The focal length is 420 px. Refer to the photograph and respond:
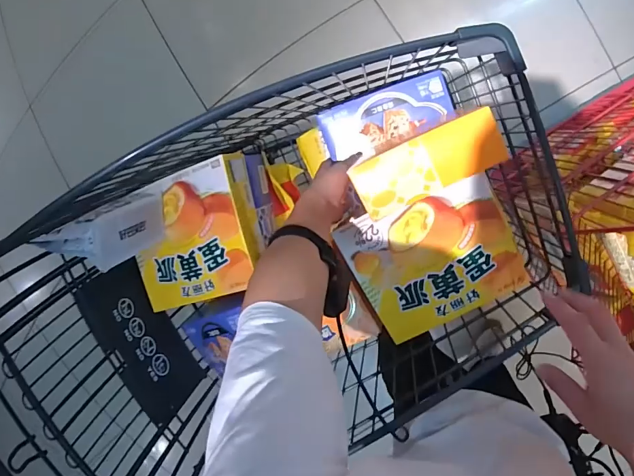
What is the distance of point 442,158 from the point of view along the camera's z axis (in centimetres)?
45.7

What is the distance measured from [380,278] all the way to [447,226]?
126mm

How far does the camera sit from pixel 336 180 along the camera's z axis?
0.620 metres

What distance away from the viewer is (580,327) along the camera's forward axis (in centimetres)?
30.3

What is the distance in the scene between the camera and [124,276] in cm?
68.3

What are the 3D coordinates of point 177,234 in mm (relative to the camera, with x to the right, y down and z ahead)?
(-237, -9, 672)

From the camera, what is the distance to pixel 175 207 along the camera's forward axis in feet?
2.159

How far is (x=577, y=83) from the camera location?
1.112m

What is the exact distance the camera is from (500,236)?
56.3cm

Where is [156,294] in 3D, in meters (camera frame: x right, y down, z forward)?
(-0.298, 0.091, 0.712)

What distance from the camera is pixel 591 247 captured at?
32.68 inches

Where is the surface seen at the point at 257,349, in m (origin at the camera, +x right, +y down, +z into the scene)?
(-0.051, 0.086, 0.325)

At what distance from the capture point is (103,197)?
1.980 feet

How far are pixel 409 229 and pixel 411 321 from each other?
5.80 inches
